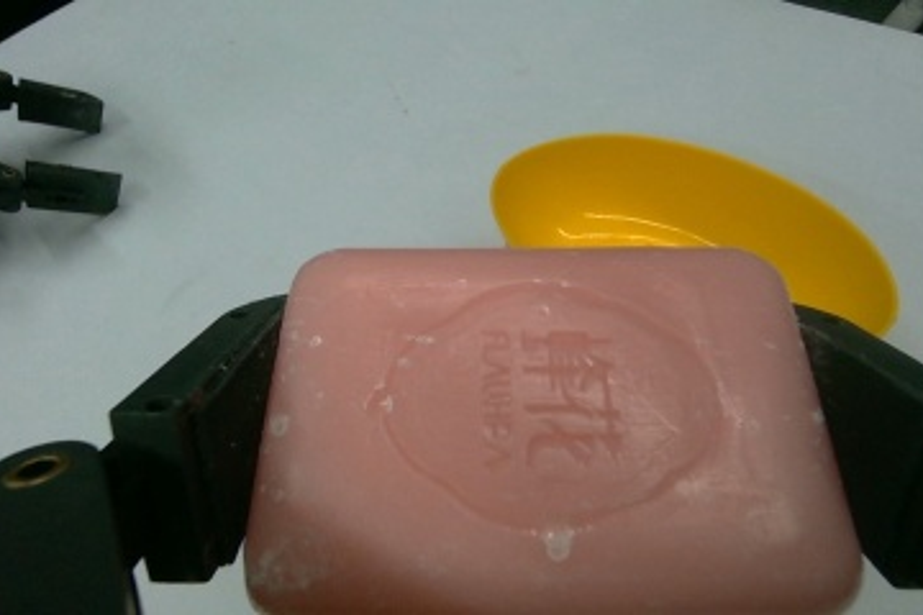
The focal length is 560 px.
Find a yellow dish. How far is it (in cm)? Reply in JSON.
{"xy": [598, 190], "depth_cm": 20.8}
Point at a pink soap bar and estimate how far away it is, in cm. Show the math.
Location: (544, 449)
Edge pixels: (265, 429), (827, 432)
Span in pixels = √((827 − 265)² + (432 − 429)²) = 562 px
Real span ≈ 7.3 cm
Distance = focal length × real span / span in pixels = 560 × 7.3 / 562 = 7.3 cm
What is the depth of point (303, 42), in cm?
36.2
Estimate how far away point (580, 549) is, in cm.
6.3
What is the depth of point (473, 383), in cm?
7.3
